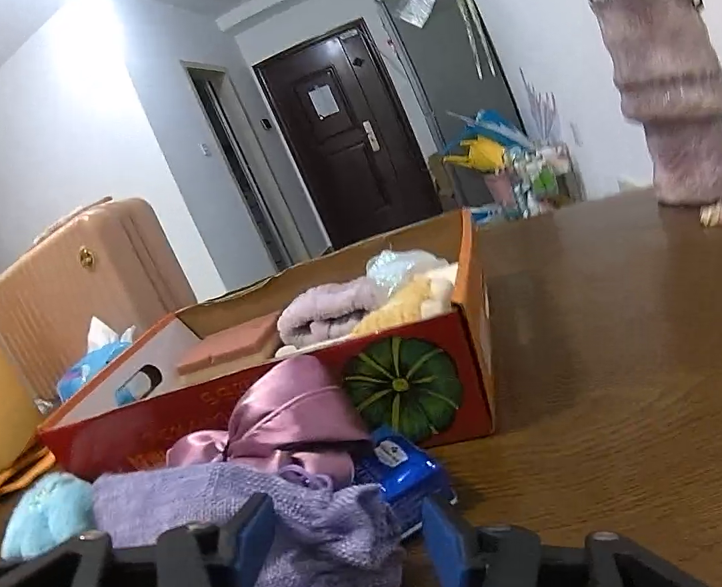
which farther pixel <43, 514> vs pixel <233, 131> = pixel <233, 131>
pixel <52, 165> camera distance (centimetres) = 278.2
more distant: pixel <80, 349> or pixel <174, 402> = pixel <80, 349>
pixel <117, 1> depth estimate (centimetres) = 260.9
